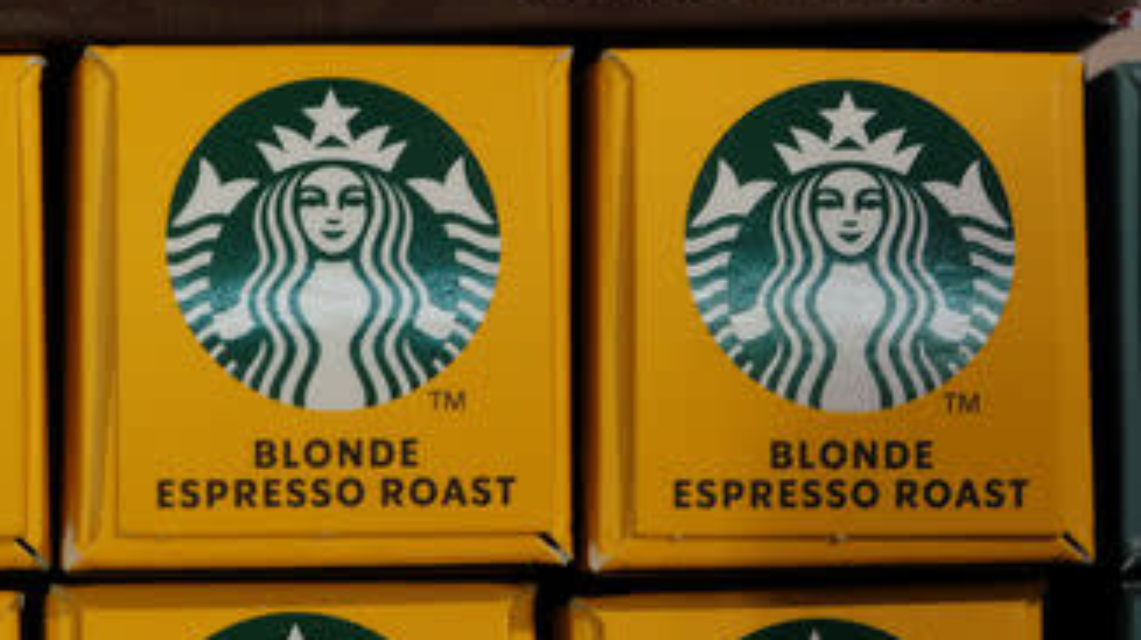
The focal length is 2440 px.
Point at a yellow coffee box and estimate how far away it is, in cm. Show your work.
Position in the image: (320, 306)
Endpoints: (243, 564), (390, 54)
Apparent size = √((390 - 243)² + (564 - 54)²) = 531 px
Physical size ≈ 4.1 cm
Distance = focal length · physical size / apparent size = 2440 · 4.1 / 531 = 18.8 cm
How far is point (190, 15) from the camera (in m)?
0.19
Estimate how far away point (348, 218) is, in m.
0.19
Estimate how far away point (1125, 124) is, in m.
0.19
